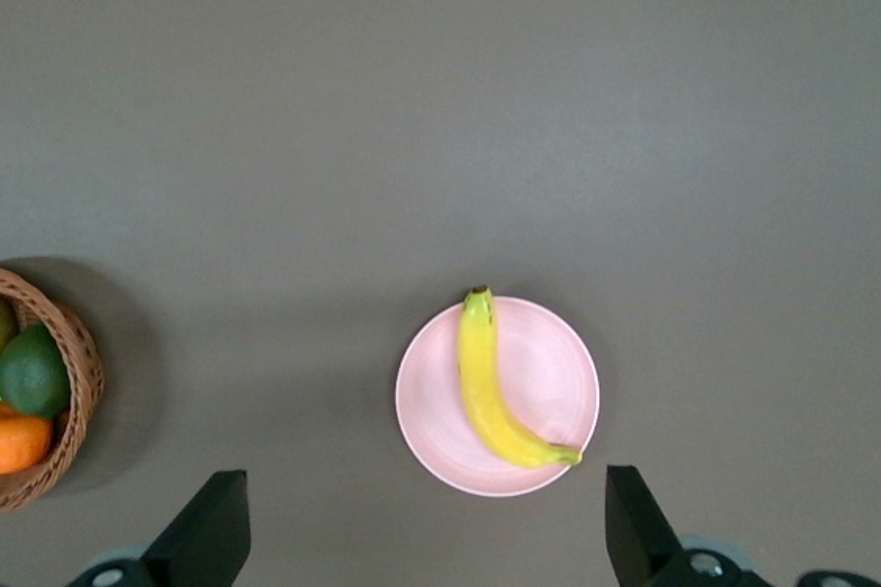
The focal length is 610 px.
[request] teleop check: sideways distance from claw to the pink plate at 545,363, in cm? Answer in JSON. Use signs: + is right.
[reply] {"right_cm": 9.2}
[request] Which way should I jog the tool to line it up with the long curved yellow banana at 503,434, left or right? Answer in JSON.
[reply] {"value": "right"}
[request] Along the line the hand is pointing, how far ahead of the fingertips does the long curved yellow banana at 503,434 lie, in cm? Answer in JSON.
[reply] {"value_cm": 39.7}
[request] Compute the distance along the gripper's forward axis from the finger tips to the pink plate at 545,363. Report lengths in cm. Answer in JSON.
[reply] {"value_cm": 42.7}
